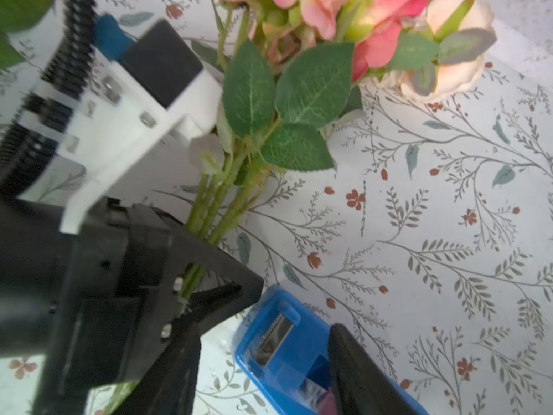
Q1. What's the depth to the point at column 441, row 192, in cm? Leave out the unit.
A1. 22.3

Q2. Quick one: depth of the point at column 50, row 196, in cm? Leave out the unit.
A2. 16.1

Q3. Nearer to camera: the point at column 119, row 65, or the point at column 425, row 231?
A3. point at column 119, row 65

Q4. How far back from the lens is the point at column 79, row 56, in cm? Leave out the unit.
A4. 8.6

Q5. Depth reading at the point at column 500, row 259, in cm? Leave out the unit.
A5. 21.9

